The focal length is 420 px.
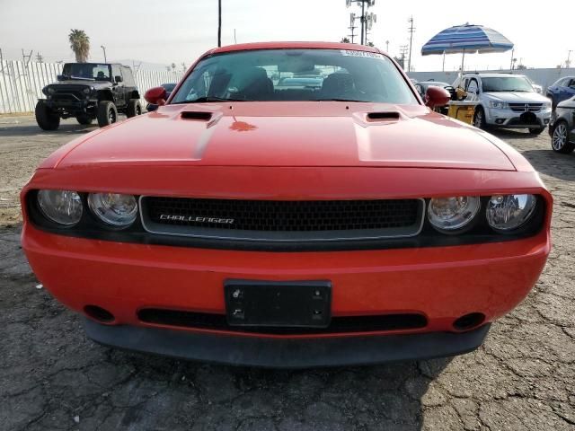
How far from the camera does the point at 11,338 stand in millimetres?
2076

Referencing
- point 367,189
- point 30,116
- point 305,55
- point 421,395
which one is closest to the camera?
point 367,189

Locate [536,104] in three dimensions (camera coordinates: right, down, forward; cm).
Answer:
(605, -269, 1019)

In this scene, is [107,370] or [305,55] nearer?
[107,370]

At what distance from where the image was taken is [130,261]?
1354 mm

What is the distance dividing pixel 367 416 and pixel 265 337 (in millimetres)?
525

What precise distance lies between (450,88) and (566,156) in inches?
266

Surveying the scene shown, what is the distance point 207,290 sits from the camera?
4.38 feet

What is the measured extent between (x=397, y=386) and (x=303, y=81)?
1.76 metres

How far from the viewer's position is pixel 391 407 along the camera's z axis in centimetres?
163

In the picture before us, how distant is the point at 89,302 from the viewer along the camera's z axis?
1.48m

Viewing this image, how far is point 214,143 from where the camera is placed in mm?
1476

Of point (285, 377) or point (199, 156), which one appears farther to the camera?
point (285, 377)

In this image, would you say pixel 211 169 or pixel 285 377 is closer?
pixel 211 169

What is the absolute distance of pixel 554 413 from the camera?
158cm

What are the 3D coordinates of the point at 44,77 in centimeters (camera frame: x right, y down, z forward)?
(-1204, -683, 2080)

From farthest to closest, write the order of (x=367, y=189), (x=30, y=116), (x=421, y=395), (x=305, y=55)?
(x=30, y=116) > (x=305, y=55) > (x=421, y=395) > (x=367, y=189)

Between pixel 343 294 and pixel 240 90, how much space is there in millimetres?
1614

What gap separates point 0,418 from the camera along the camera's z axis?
157 cm

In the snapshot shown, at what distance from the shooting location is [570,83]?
43.7 ft

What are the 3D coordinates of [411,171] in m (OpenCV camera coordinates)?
(0.39, -0.14, 1.32)

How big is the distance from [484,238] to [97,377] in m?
1.64

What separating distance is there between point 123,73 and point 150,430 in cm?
1334
